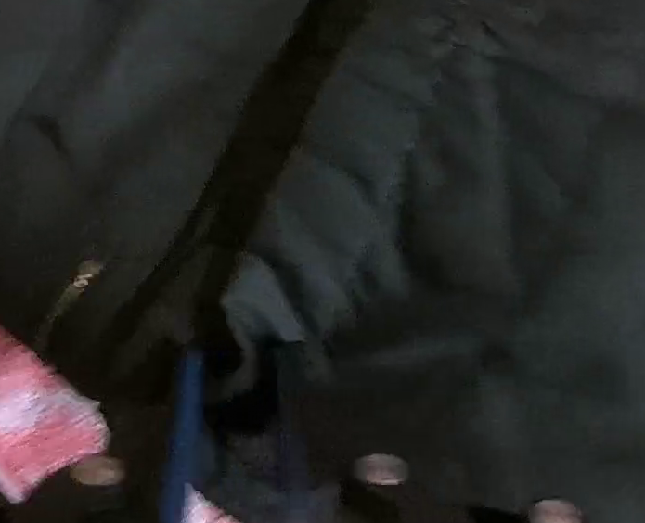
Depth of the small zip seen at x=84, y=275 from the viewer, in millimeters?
154
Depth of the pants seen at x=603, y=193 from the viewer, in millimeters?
145
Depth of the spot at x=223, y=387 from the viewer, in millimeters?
125
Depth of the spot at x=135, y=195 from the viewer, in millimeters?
160
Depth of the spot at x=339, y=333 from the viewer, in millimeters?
144
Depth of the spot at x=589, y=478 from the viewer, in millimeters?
135
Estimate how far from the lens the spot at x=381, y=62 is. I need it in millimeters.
149
